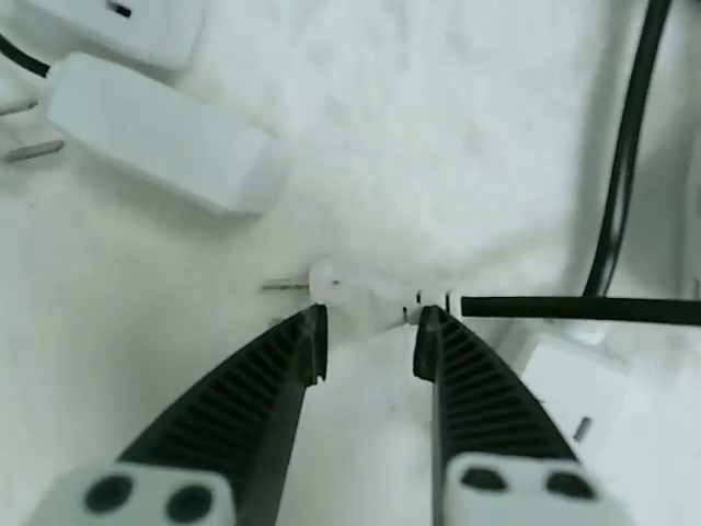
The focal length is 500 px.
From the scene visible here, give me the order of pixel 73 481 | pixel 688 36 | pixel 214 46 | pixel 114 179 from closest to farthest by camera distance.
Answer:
pixel 73 481 → pixel 688 36 → pixel 214 46 → pixel 114 179

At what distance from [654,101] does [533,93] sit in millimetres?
27

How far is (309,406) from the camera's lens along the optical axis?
0.526 ft

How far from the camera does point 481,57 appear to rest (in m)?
0.128

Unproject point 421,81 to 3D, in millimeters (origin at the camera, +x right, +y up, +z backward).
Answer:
(20, 46, -133)

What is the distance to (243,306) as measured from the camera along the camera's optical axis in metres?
0.158

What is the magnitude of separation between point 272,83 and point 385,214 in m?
0.048

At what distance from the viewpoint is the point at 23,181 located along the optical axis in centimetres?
16.8

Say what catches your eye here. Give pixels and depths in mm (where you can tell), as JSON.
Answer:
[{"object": "bigger white plug", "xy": [153, 132]}, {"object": "small white two-prong plug", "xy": [362, 302], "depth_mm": 147}]

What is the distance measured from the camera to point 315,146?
141 millimetres

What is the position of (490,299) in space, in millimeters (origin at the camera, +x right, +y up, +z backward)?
(40, -12, -135)

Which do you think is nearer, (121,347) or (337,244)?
(337,244)

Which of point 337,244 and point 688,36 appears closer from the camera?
point 688,36

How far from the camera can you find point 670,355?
5.15 inches

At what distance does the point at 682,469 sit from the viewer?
0.137 metres

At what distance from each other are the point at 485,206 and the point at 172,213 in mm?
95

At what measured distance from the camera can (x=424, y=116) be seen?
0.134 m
